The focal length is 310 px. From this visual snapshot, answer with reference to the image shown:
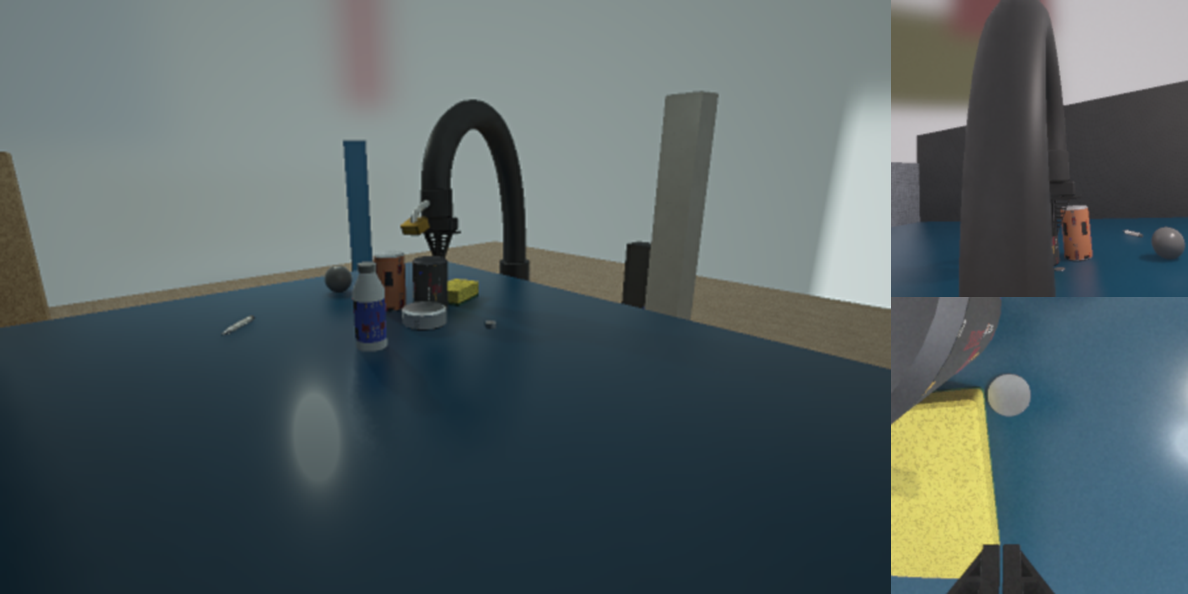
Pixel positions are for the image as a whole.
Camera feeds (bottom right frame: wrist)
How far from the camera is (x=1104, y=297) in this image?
146mm

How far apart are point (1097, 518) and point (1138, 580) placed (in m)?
0.074

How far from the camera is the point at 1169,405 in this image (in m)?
0.169

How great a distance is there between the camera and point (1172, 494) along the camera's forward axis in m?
0.191

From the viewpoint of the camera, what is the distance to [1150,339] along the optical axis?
0.155 m

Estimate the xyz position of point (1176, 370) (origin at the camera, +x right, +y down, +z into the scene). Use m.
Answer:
(0.078, -0.042, 0.162)

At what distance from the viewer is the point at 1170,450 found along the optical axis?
0.179m

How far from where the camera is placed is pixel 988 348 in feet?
0.497

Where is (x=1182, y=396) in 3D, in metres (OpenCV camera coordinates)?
(0.083, -0.028, 0.168)

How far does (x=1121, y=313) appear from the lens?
0.149m

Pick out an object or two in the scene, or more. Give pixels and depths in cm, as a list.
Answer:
- coin (1008,394): 15.9 cm
- sponge (931,485): 13.8 cm

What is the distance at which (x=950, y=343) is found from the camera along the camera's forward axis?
0.050 meters
